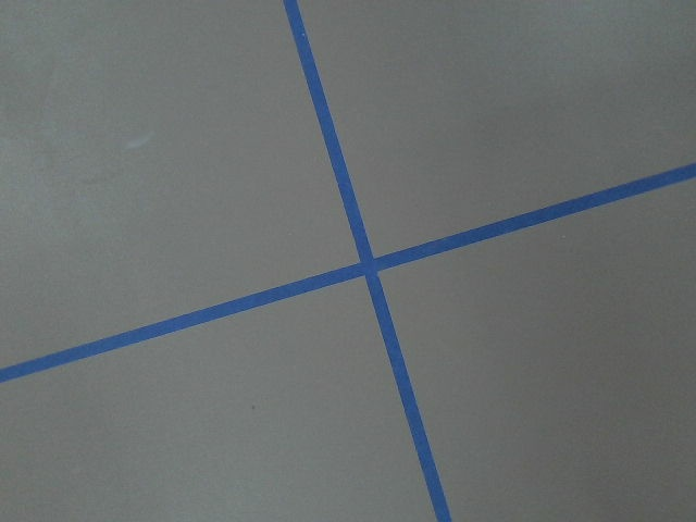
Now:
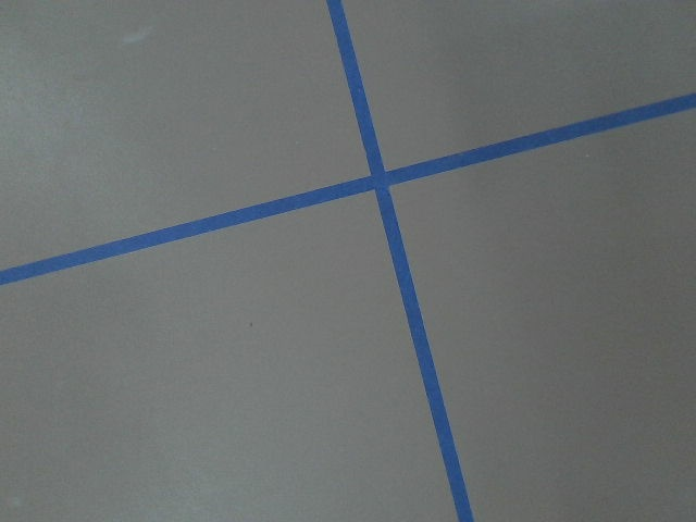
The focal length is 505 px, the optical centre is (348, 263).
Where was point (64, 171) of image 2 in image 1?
[76, 268]
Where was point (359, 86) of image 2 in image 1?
[346, 179]
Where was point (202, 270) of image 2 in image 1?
[206, 357]
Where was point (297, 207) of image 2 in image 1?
[292, 294]
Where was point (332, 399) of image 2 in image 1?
[332, 478]
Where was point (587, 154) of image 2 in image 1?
[565, 235]
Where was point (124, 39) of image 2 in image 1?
[128, 144]
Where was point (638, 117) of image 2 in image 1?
[613, 198]
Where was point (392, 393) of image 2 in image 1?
[389, 470]
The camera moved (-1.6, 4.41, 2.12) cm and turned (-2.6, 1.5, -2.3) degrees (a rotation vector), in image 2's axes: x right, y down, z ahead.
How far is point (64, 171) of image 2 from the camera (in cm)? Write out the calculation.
Match in image 1: (76, 268)
Lens distortion: small
Corrected for the turn = (76, 268) rotated by (2.6, -1.5, 2.3) degrees = (59, 234)
Disparity in y = 234 - 171 = 63 px
Pixels from centre = 234 - 263 = -29 px
Depth = (focal length × move down - pixels from centre × move ahead) / disparity = (505 × 4.41 - (-29) × 2.12) / 63 = (2227.05 - (-61.48)) / 63 = 2288.53 / 63 = 36.3 cm
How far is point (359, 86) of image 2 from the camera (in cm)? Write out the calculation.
Match in image 1: (346, 179)
Lens distortion: small
Corrected for the turn = (346, 179) rotated by (2.6, -1.5, 2.3) degrees = (337, 155)
Disparity in y = 155 - 86 = 69 px
Pixels from centre = 155 - 263 = -108 px
Depth = (focal length × move down - pixels from centre × move ahead) / disparity = (505 × 4.41 - (-108) × 2.12) / 69 = (2227.05 - (-228.96)) / 69 = 2456.01 / 69 = 35.6 cm
